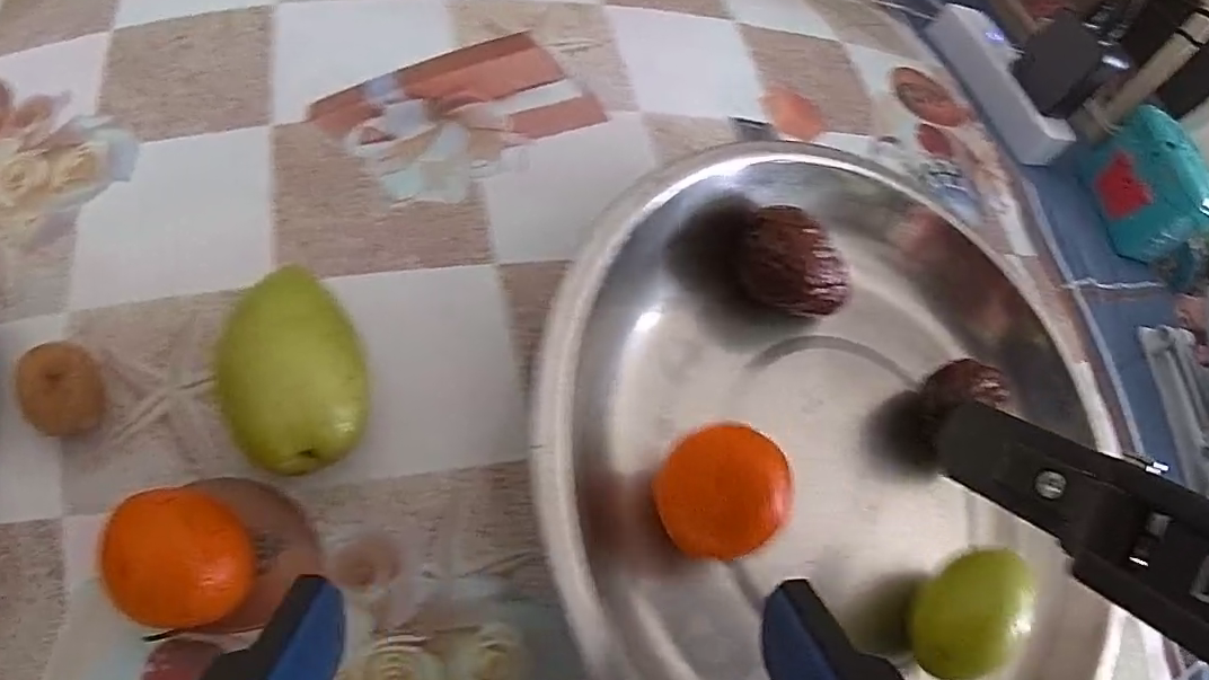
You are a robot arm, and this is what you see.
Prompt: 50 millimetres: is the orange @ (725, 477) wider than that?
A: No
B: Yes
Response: A

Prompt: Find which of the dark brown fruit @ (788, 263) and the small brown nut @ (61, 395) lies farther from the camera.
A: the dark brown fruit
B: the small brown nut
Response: A

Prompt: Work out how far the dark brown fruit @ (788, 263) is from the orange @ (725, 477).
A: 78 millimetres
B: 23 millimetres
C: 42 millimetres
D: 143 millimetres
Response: A

